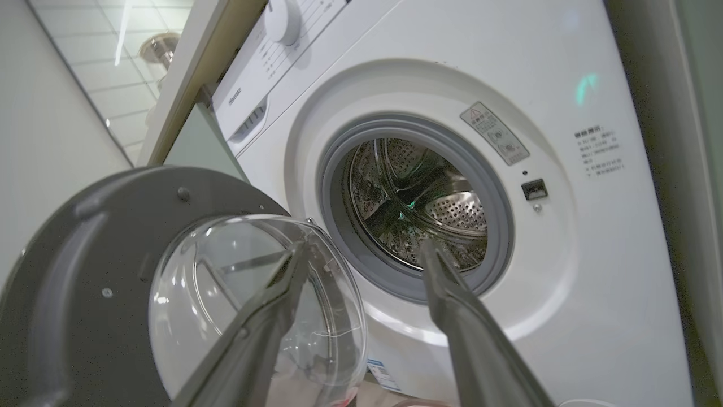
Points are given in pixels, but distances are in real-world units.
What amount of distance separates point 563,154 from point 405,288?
349 mm

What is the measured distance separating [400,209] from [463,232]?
0.183m

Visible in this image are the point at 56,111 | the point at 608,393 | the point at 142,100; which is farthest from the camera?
the point at 142,100

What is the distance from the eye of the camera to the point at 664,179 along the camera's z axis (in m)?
0.238

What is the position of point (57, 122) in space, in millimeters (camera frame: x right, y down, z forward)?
(-923, -256, 789)

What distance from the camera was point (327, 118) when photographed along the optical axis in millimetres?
415

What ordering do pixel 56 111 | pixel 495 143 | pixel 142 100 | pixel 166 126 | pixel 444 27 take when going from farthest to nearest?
pixel 142 100 > pixel 56 111 > pixel 166 126 > pixel 495 143 > pixel 444 27

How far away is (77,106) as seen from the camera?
2.691 feet

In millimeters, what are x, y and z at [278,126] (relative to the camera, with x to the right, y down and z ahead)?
(-142, -137, 475)

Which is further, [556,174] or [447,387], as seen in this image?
[447,387]

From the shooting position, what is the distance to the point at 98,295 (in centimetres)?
17.6

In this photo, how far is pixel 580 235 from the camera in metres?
0.290

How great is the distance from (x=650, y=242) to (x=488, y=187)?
0.527 feet

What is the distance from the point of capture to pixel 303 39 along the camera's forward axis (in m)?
0.375

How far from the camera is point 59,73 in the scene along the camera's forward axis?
2.617ft

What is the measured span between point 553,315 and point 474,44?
344mm

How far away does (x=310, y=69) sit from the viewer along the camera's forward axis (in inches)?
15.21

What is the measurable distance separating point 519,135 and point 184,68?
542mm

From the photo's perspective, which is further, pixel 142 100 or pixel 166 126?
pixel 142 100

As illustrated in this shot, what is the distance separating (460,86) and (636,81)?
0.148 metres

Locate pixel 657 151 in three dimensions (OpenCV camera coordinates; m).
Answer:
(0.264, -0.049, 0.232)

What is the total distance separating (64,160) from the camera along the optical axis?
793 mm

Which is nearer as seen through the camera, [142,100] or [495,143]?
[495,143]
